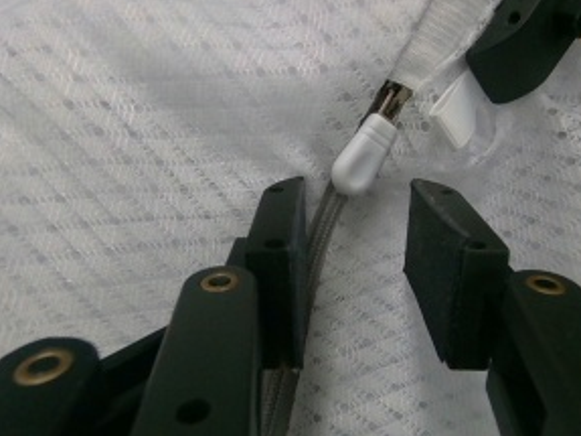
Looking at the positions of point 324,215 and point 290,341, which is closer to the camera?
point 290,341

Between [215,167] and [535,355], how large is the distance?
0.371 feet

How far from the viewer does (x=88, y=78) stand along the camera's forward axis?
0.147m

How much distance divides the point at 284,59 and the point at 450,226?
8.5 cm

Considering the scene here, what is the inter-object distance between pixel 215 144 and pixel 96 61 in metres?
0.046

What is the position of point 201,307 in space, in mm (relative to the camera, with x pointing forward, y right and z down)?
(69, -14, 14)

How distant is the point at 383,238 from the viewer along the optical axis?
0.481ft

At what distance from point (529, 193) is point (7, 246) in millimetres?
173

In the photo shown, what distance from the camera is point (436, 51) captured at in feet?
0.477

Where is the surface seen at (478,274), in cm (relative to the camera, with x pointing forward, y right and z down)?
(7.6, 3.4, 1.0)

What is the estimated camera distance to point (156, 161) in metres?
0.146

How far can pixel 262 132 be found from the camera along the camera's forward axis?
147mm

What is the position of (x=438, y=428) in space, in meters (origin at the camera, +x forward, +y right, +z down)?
(0.123, 0.043, 0.061)

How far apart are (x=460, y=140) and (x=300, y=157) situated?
0.057 meters

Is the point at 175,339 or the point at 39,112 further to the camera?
the point at 39,112

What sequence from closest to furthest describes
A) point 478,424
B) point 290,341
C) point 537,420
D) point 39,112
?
point 537,420 → point 290,341 → point 478,424 → point 39,112

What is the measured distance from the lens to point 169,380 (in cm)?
5.6

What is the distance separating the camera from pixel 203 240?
143 millimetres

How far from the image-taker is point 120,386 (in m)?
0.070

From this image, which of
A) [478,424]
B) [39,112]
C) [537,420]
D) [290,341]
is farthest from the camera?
[39,112]

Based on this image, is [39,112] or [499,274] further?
[39,112]

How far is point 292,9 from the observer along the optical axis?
141 millimetres

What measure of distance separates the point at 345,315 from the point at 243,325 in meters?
0.078
